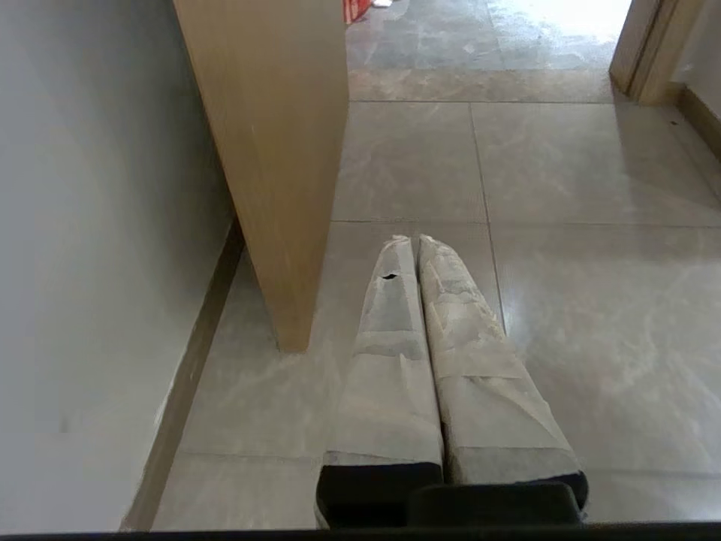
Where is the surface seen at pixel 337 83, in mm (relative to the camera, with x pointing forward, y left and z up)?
(1363, 63, 515)

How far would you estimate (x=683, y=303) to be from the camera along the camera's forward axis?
3.333ft

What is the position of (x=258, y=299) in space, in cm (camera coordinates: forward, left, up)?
(107.9, 22.3, -6.4)

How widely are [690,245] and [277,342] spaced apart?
977mm

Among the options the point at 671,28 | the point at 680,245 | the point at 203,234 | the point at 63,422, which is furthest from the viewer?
the point at 671,28

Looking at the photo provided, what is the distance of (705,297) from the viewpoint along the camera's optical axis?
102.6cm

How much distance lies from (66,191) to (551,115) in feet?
4.664

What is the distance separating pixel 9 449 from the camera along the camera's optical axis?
1.606 feet

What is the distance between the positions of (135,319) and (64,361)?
16.2 cm

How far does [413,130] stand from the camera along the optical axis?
1.521 m

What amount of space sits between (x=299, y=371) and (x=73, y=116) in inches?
22.36

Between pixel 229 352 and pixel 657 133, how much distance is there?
1382 mm

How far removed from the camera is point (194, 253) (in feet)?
3.127

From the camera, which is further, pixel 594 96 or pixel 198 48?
pixel 594 96

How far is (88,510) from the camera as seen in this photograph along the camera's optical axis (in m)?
0.614

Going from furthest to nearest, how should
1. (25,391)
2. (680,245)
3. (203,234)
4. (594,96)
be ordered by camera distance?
(594,96) → (680,245) → (203,234) → (25,391)

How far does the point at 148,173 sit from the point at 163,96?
143mm

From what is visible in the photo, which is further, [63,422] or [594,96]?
[594,96]

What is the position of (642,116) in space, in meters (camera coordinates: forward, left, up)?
(1.533, -0.894, 0.487)

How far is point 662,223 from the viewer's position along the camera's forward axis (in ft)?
3.892

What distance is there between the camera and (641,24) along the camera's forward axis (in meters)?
1.525

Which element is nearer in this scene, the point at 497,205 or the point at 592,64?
the point at 497,205

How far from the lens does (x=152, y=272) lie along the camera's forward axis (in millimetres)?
787
